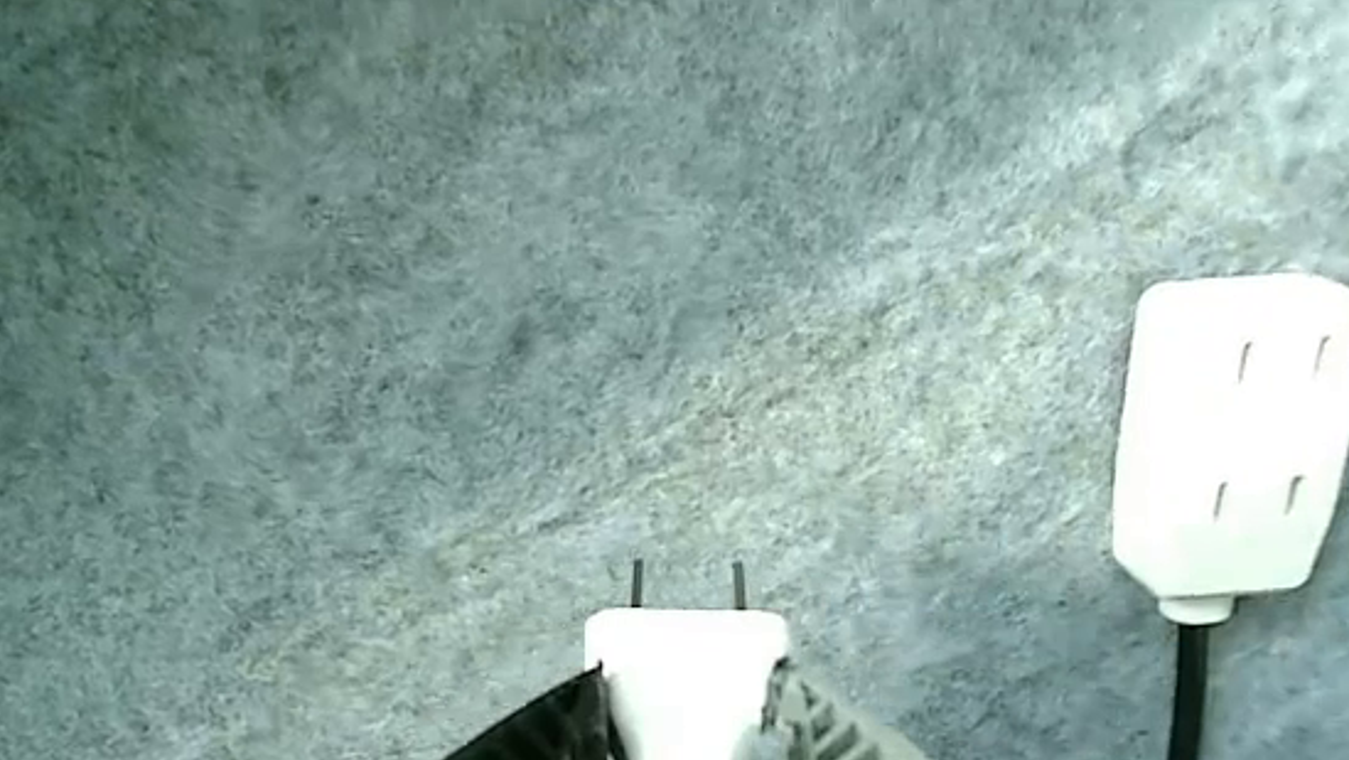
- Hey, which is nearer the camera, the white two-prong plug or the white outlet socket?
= white two-prong plug
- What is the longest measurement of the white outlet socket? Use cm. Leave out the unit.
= 5.1
